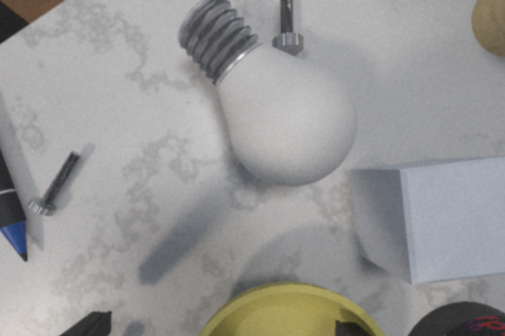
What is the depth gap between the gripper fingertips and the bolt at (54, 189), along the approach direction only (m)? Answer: 0.009 metres
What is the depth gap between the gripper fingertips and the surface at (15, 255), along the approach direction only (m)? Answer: 0.018 metres
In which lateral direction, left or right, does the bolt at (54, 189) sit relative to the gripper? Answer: left
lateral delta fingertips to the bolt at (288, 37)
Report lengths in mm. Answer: 29 millimetres right
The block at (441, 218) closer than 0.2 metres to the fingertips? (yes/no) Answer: yes
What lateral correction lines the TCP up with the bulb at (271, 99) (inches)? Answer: 0.7 inches right
